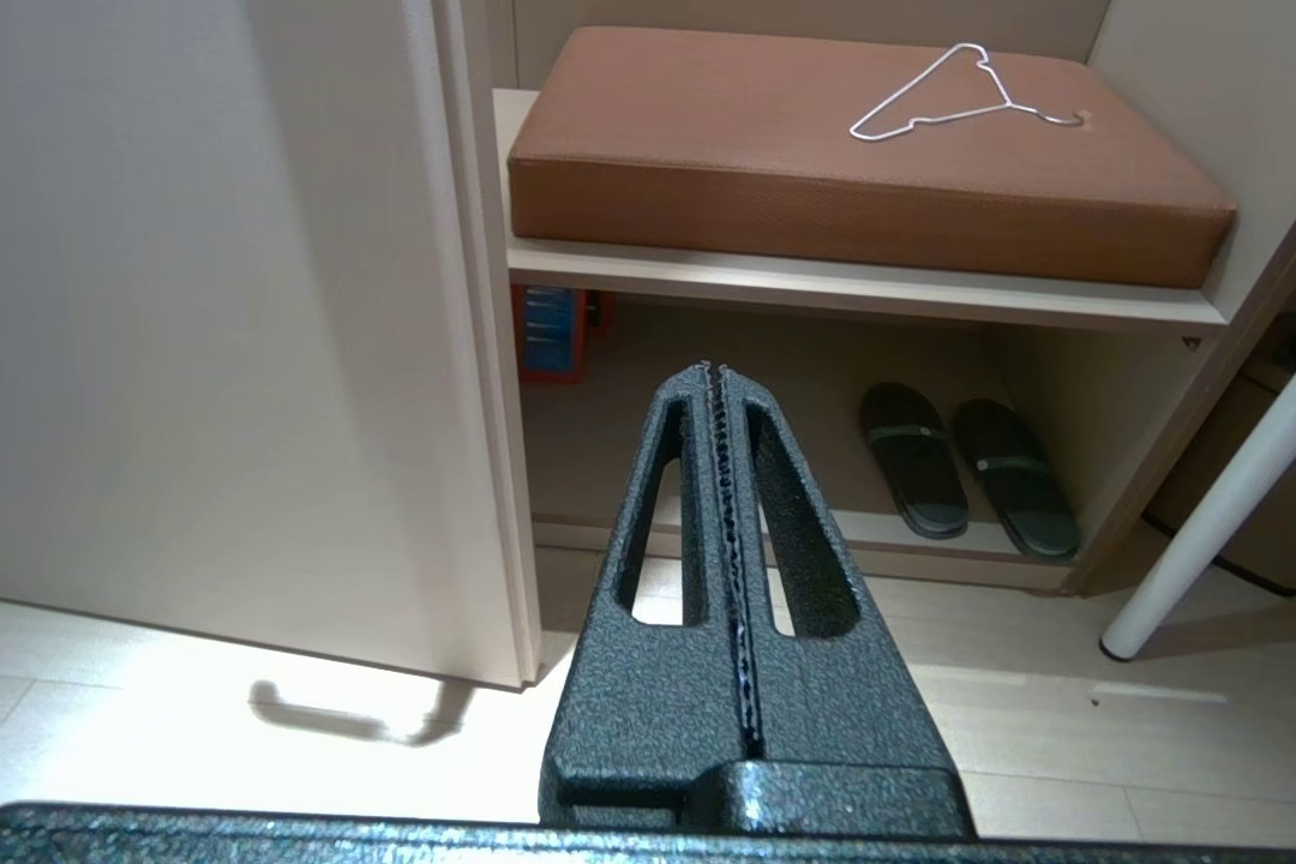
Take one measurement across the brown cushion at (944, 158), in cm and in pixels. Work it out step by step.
Actual span ≈ 65.6 cm
Edge pixels: (522, 126), (1210, 179)
Span in the image = √((1210 − 522)² + (179 − 126)²) = 690 px
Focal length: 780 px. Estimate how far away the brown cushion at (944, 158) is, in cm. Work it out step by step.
Depth = focal length × actual span / span in the image = 780 × 65.6 / 690 = 74.2 cm
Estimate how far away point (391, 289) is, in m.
0.546
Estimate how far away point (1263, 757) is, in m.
0.839
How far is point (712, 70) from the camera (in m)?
0.904
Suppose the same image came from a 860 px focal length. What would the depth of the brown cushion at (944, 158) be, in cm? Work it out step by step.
Depth = focal length × actual span / span in the image = 860 × 65.6 / 690 = 81.8 cm
